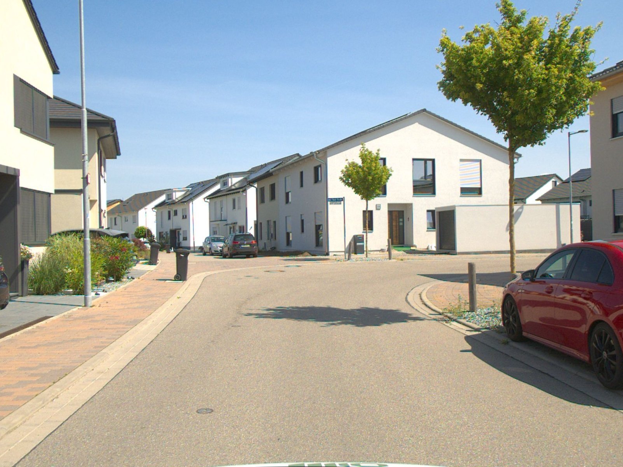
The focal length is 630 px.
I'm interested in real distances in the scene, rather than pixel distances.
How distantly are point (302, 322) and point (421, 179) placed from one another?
29.9 m

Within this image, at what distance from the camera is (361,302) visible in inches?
560

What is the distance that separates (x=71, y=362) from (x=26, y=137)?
12131mm

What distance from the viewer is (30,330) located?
9.70m

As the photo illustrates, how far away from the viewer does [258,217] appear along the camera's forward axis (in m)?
55.5

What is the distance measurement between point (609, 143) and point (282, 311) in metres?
13.2

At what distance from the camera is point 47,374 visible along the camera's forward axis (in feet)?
22.2

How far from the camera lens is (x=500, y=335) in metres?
9.61

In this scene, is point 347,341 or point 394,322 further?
point 394,322

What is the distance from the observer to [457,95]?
11.4 meters

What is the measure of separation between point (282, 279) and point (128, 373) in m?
13.5

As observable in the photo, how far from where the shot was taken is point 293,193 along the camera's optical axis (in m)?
44.7

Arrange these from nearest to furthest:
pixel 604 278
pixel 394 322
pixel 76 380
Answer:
pixel 76 380 → pixel 604 278 → pixel 394 322

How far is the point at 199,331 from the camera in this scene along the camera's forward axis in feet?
32.4

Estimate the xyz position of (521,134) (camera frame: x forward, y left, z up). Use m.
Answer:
(10.81, -3.61, 1.61)

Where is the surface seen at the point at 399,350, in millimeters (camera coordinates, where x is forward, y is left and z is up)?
(8486, -1190, -1497)

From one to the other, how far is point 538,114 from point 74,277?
35.2 ft

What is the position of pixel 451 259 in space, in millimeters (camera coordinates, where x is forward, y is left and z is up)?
(30598, -6786, -1192)

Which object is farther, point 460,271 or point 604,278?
point 460,271

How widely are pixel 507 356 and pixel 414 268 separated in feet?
57.6

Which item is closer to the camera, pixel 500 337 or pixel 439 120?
pixel 500 337

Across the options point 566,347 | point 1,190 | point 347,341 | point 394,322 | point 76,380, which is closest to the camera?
point 76,380

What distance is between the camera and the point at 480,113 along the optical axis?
11.4m
